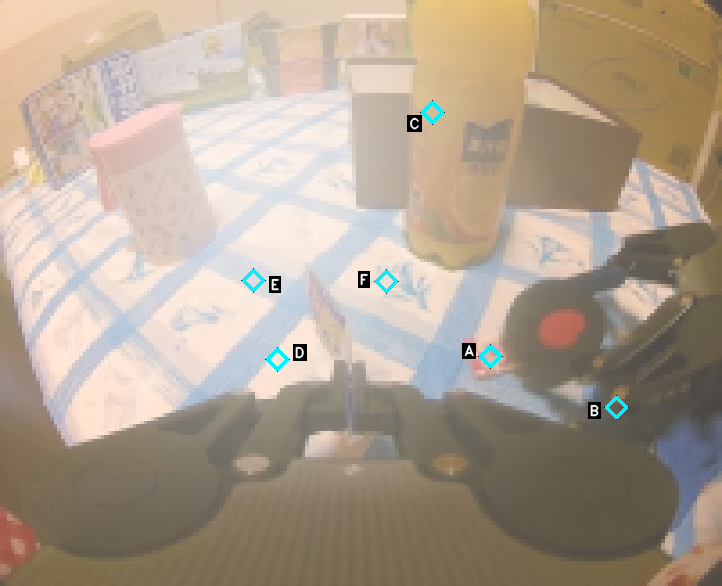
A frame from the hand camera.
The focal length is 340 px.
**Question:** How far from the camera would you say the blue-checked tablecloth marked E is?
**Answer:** Somewhere near 0.270m.

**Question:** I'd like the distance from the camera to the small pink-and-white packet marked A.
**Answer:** Somewhere near 0.207m.

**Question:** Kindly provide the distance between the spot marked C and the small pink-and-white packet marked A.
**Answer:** 0.166m

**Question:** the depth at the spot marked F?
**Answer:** Around 0.266m.

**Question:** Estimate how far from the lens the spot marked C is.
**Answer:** The depth is 0.198m.

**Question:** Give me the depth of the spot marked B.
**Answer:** Roughly 0.124m from the viewpoint.

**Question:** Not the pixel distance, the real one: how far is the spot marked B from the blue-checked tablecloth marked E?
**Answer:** I get 0.269m.

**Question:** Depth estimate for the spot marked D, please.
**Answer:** Looks like 0.217m.

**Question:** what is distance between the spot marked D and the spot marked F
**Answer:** It's about 0.105m.

